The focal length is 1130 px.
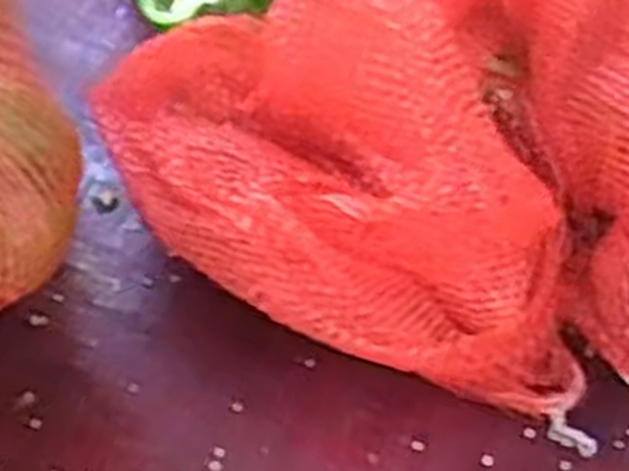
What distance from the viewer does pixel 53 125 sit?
1.613 feet

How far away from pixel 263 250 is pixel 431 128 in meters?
0.096

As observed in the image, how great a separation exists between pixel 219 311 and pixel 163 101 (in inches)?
4.61

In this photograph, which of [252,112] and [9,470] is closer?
[9,470]

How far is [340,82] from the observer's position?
577 millimetres

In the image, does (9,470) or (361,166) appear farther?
(361,166)

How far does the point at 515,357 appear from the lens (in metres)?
0.519

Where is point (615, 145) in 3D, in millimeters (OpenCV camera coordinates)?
(152, -45, 562)

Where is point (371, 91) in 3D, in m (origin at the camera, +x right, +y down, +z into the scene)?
(0.028, -0.071, 0.557)

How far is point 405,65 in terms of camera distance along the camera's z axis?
20.37 inches

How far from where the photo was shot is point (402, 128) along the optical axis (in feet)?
1.786

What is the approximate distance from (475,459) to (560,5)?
23.7cm

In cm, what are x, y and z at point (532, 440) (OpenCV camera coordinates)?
(10.8, 10.1, 54.9)

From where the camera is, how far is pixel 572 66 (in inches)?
22.95

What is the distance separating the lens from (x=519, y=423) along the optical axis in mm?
552

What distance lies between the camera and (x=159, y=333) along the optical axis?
0.597 meters

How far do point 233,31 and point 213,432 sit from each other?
218 millimetres

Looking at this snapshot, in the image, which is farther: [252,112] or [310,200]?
[252,112]

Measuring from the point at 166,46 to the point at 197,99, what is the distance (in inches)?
1.36

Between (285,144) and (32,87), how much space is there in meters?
0.183

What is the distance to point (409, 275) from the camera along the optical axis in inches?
21.20
